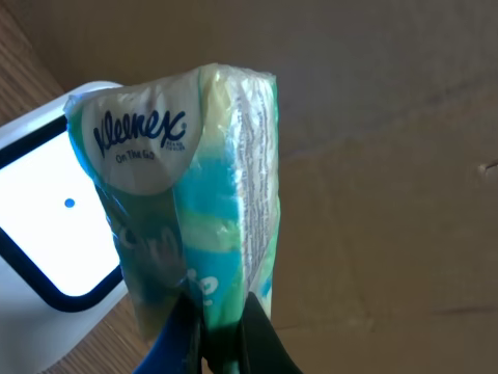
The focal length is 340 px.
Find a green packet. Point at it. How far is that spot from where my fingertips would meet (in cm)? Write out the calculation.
Where the fingertips would meet: pixel (227, 309), depth ≈ 9.5 cm
Green packet: pixel (174, 135), depth ≈ 6.6 cm
Ahead = object depth − fingertip depth = 6.6 − 9.5 = -2.9 cm
Right of the fingertips ≈ -1.0 cm
Down from the fingertips ≈ -4.5 cm
Straight-line distance = √(ahead² + right² + down²) = √((-2.9)² + (-1.0)² + (-4.5)²) = 5.4 cm
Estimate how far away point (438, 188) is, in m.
0.185
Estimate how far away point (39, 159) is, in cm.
13.6
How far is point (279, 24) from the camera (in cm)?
17.8
